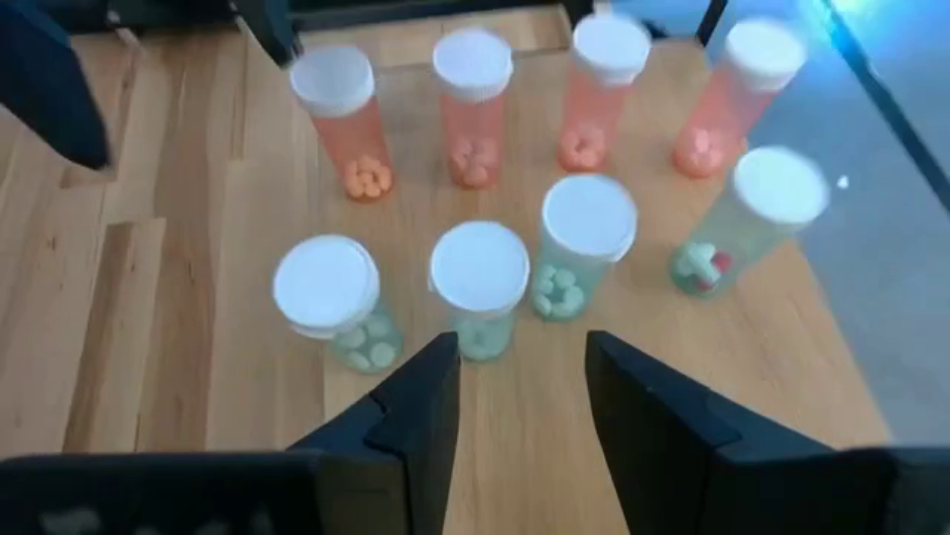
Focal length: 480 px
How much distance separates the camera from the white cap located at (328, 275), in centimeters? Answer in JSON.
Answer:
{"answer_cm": 12.4}
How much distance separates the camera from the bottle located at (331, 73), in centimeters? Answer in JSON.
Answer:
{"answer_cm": 15.5}
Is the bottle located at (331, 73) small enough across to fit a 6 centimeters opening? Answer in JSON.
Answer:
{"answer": true}
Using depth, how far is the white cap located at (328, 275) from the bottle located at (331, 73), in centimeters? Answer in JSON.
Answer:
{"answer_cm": 7.3}
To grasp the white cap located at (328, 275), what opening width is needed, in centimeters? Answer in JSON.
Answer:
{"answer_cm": 2.6}
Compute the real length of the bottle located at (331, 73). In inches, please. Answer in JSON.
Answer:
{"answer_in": 2.4}
